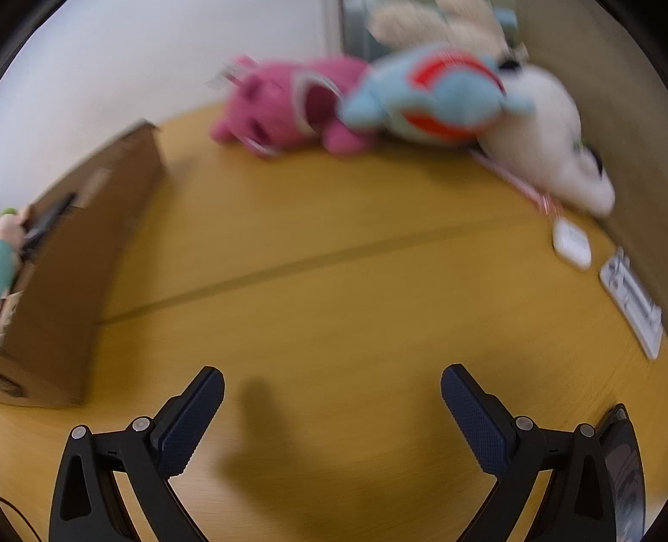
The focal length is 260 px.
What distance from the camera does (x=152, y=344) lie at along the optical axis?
0.135 meters

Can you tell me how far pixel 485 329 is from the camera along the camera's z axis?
0.432ft

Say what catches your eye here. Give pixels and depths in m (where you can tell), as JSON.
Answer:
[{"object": "blue-and-red plush", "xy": [438, 101]}, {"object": "pink plush", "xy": [284, 107], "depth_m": 0.215}, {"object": "white flat pack", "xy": [635, 302]}, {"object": "cardboard box", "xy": [66, 293]}, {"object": "white plush", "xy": [554, 144]}, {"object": "white case", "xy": [573, 244]}]

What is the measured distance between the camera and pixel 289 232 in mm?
181

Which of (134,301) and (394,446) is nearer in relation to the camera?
(394,446)

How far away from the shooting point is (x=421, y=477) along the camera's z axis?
88mm

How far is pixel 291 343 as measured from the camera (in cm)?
13.4

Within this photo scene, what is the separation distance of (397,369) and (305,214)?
0.417 feet

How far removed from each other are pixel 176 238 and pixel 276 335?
5.13 inches

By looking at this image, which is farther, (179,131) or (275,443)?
(179,131)

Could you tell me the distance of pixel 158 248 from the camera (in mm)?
185

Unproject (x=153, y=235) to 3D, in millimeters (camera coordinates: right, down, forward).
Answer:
(-162, -35, 195)

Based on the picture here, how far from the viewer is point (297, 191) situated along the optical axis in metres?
0.211

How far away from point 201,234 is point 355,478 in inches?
7.69

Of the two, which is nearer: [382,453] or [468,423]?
[468,423]

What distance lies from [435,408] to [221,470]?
11.2 centimetres

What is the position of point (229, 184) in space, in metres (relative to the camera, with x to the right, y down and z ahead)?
(-0.099, -0.084, 0.228)

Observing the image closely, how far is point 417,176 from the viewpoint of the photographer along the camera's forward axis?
22.0 cm
